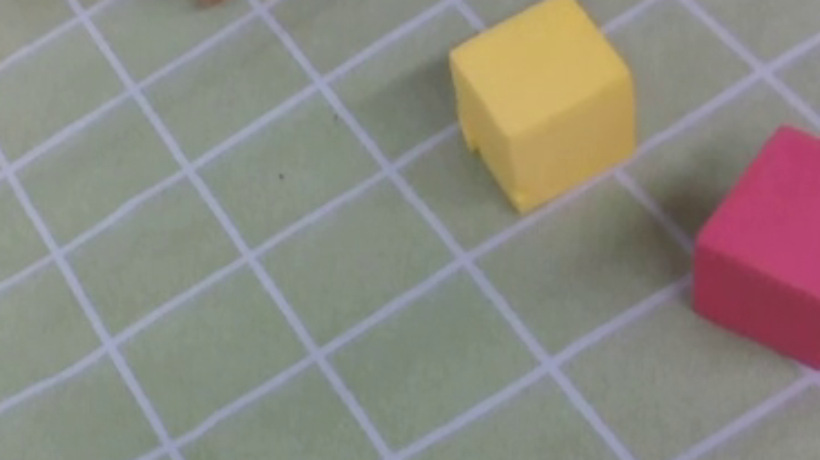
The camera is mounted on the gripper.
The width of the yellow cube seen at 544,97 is 49 millimeters.
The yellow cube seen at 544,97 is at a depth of 342 millimeters.
